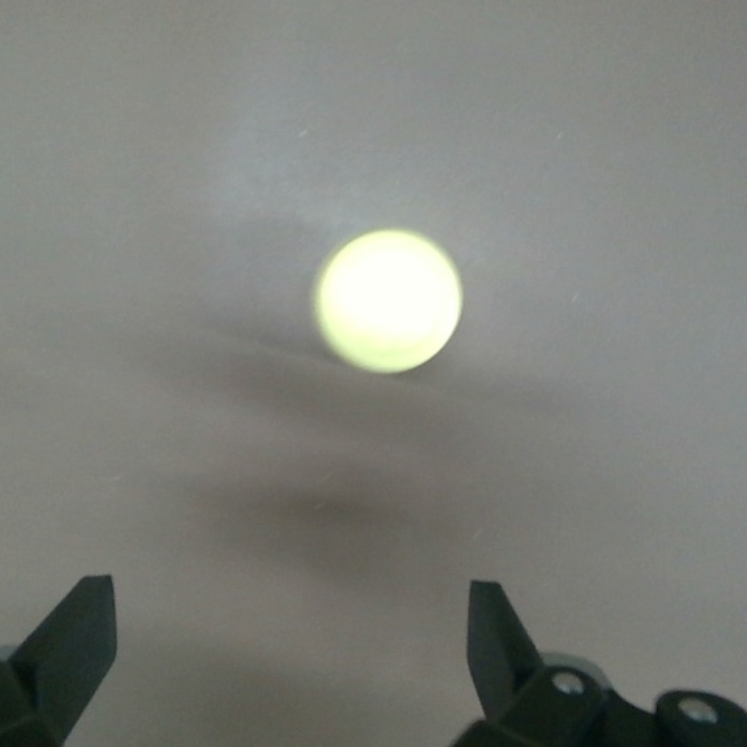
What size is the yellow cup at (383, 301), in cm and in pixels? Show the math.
Physical size ≈ 5.9 cm
Edges: (313, 301), (462, 301)
Size in the image = 462 - 313 = 149 px
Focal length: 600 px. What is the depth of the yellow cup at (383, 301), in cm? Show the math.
Distance from the camera = focal length × physical size / size in the image = 600 × 5.9 / 149 = 23.8 cm
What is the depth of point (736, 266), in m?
0.310
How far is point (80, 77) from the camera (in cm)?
30.8
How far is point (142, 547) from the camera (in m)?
0.339
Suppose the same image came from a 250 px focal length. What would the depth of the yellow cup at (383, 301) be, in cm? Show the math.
Distance from the camera = focal length × physical size / size in the image = 250 × 5.9 / 149 = 9.9 cm
